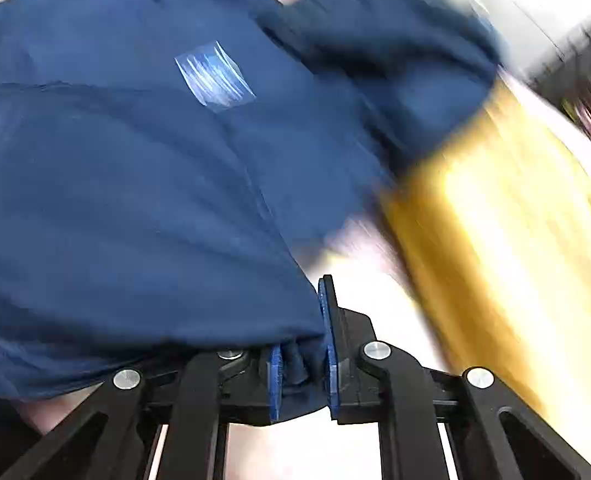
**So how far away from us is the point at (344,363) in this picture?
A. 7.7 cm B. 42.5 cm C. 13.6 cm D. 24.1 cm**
A. 7.7 cm

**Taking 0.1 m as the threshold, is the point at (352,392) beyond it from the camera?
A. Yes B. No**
B. No

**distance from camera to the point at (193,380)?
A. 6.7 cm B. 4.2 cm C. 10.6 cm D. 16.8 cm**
A. 6.7 cm

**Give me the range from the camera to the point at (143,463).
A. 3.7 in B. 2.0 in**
B. 2.0 in

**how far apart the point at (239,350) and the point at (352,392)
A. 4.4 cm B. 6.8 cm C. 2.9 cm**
C. 2.9 cm

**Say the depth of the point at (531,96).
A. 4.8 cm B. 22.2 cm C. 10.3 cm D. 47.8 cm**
D. 47.8 cm

